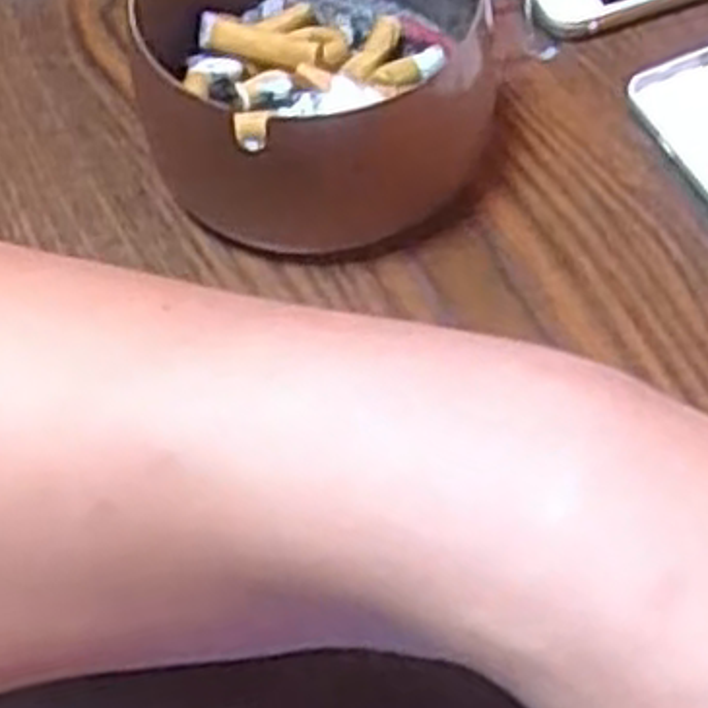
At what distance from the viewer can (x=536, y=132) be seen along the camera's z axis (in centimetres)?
34.3

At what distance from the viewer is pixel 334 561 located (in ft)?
0.635

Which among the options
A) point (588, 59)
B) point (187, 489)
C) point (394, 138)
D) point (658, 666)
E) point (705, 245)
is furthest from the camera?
point (588, 59)

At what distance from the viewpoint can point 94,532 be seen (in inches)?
8.14

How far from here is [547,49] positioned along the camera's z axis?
0.361 m

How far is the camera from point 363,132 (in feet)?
0.949

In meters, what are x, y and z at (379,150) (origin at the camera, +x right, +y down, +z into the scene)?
(0.006, -0.044, 0.293)

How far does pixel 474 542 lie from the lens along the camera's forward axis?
185 millimetres

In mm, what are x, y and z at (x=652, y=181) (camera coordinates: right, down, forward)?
(74, -43, 335)

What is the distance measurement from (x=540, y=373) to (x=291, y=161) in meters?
0.116

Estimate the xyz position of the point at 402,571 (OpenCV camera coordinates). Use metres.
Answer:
(0.007, 0.029, 0.190)

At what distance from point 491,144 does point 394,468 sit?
0.166 metres

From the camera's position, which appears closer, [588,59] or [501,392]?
[501,392]

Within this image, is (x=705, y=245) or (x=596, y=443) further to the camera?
(x=705, y=245)

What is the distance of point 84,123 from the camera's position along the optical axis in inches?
14.06

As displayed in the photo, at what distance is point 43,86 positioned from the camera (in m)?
0.363

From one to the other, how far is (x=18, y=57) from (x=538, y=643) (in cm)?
25.2

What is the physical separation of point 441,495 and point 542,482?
0.014 meters

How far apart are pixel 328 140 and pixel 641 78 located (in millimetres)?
100

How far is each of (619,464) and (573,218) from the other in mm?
151

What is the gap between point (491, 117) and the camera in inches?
13.37

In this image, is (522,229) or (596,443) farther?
(522,229)

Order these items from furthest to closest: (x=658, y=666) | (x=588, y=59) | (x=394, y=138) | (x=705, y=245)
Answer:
1. (x=588, y=59)
2. (x=705, y=245)
3. (x=394, y=138)
4. (x=658, y=666)
